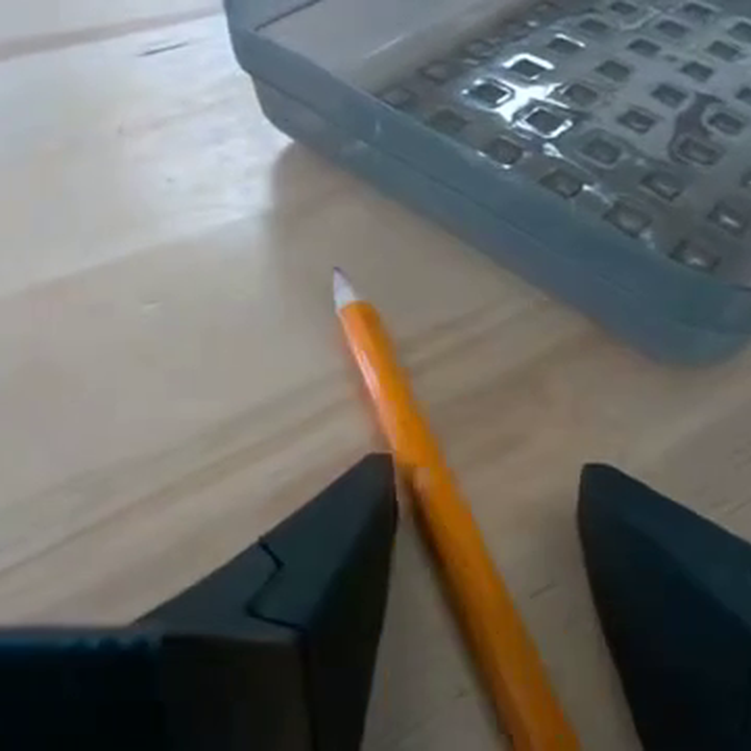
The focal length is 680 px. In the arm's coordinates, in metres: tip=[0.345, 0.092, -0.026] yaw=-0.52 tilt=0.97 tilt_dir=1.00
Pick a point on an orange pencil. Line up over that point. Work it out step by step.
Orange pencil: pixel (441, 520)
Spot straight below the gripper: (497, 500)
Gap right in the picture: about -0.012 m
Gap up in the picture: about -0.016 m
Picture right, in the arm's axes = (cos(yaw), sin(yaw)) = (cos(-0.52), sin(-0.52)) = (0.868, -0.497)
Picture up, in the arm's axes = (-sin(yaw), cos(yaw)) = (0.497, 0.868)
Move = gap right * picture right + gap up * picture up = -0.012 * (0.868, -0.497) + (-0.016) * (0.497, 0.868) = (-0.018, -0.008) m
New position = tip + move = (0.345, 0.092) + (-0.018, -0.008) = (0.327, 0.084) m
Length of the move = sqrt((-0.018)^2 + (-0.008)^2) = 0.01970 m
Already lined up (within 0.02 m)? 0.01970 < 0.02, so yes
